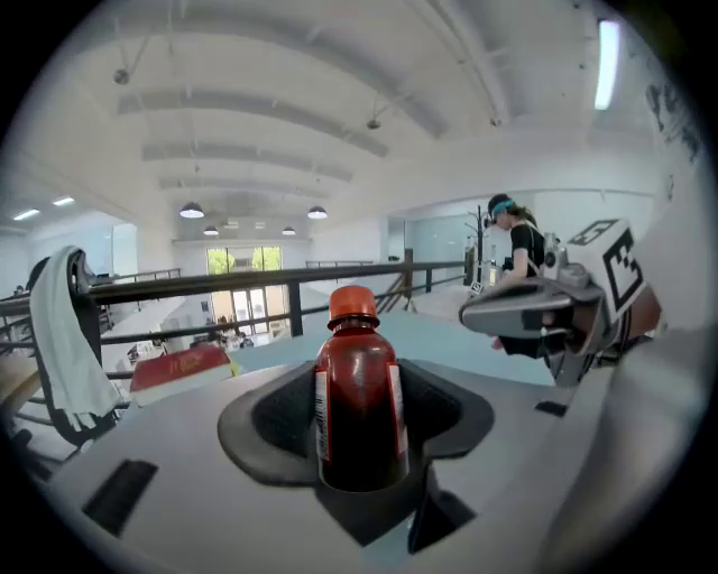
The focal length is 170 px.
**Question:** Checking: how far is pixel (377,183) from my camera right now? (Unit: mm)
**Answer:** 4346 mm

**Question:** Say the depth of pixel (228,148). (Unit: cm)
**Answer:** 259.1 cm

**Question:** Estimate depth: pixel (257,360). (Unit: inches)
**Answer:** 19.3 in

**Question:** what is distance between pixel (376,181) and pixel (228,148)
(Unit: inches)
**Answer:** 150.5 in

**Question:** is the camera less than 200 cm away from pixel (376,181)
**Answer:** nope

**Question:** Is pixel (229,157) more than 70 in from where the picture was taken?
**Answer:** yep

